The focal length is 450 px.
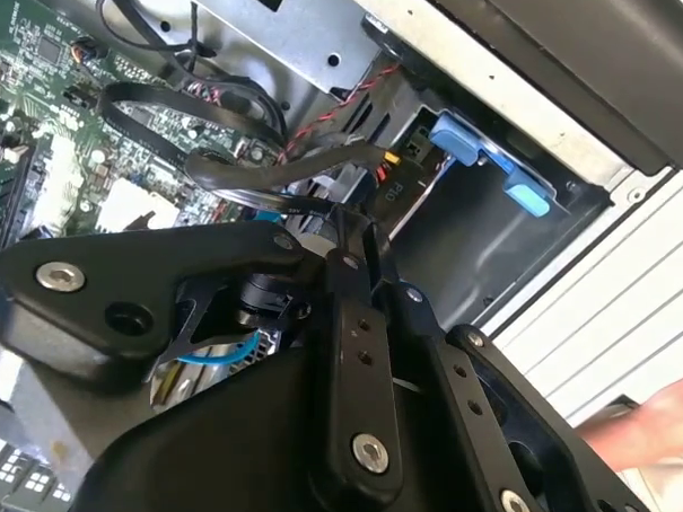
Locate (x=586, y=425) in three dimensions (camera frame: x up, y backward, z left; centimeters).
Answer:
(-24.8, -65.0, -35.7)

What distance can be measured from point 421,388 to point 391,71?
0.14 m

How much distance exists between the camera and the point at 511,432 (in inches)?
4.01

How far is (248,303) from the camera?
0.11 m

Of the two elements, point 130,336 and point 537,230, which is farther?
point 537,230

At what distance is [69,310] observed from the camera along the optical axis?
6.6 centimetres

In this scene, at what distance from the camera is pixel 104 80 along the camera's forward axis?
26.7 cm

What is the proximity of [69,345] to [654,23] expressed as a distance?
0.501ft

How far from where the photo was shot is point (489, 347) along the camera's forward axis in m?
0.12

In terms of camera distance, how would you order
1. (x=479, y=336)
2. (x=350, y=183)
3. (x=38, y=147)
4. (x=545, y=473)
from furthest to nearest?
(x=38, y=147) → (x=350, y=183) → (x=479, y=336) → (x=545, y=473)

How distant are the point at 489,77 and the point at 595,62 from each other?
2.8cm

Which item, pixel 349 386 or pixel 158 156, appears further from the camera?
pixel 158 156

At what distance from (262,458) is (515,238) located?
14.7 cm

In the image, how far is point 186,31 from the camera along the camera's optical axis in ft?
0.86

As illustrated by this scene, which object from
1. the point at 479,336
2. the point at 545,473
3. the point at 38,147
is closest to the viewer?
the point at 545,473

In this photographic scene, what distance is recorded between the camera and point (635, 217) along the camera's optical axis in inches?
12.64

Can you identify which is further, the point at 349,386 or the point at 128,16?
the point at 128,16

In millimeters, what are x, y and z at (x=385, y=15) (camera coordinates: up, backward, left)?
(62, -115, -11)

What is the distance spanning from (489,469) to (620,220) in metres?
0.11

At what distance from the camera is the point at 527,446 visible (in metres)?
0.10

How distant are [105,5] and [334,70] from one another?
0.17 meters

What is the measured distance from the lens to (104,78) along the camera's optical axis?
0.27 meters

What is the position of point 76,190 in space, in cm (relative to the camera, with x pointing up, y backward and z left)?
(4.5, -30.1, 18.1)
